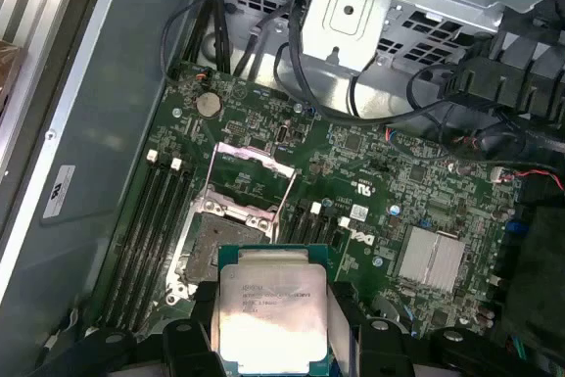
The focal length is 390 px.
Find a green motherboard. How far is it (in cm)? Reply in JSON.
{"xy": [412, 227], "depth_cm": 30.7}
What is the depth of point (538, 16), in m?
0.241
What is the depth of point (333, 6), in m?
0.245
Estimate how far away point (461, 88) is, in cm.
24.8
